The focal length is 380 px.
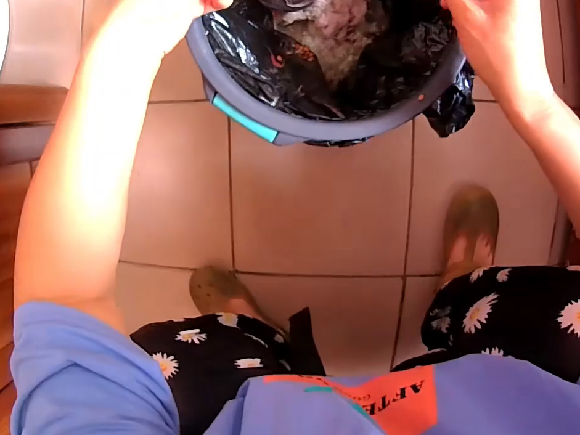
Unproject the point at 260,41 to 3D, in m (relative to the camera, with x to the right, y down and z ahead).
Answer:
(-0.030, -0.183, 0.367)

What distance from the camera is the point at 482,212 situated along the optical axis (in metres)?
0.570

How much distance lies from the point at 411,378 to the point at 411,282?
380mm

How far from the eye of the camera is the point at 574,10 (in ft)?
1.526

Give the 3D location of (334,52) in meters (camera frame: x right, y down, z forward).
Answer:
(0.055, -0.197, 0.424)

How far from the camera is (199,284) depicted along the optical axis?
64.6 cm

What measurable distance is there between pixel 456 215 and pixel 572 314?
0.389 metres

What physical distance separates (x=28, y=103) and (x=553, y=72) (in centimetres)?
87.1

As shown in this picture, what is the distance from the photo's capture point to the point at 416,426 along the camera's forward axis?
0.235 metres

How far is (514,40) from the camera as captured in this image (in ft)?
0.612

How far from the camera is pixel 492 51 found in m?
0.196

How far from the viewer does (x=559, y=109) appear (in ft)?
0.672

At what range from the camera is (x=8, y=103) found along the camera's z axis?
41.2 centimetres

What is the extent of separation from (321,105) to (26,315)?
12.09 inches

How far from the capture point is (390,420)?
26.2 cm

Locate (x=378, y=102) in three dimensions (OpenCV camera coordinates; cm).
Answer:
(8.1, -10.2, 32.5)
